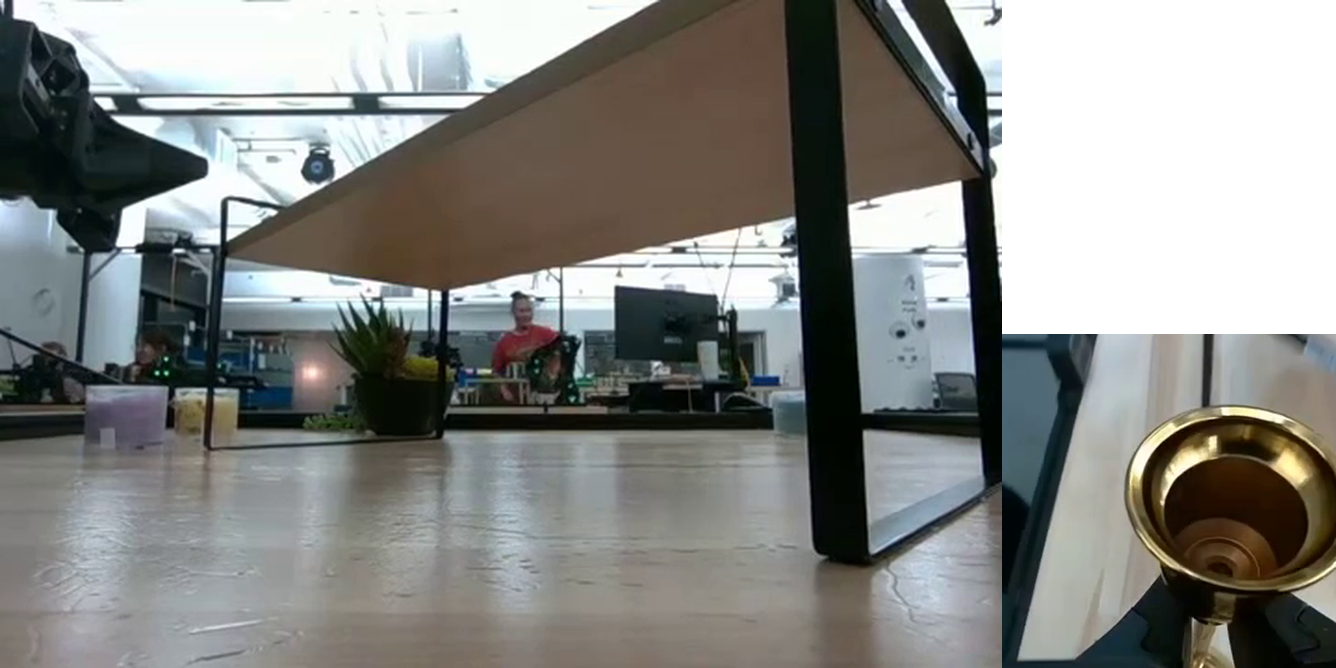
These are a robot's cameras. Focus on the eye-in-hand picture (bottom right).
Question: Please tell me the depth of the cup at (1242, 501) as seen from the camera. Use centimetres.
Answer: Approximately 10.3 cm.

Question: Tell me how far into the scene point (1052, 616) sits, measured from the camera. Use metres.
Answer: About 0.301 m from the camera.

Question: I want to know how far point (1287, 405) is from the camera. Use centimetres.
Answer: 39.2 cm, roughly.

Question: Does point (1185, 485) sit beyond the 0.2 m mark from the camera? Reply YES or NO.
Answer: NO

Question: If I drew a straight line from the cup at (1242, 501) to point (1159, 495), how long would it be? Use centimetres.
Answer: ~2.5 cm

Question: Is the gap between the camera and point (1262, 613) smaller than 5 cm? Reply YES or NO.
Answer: NO

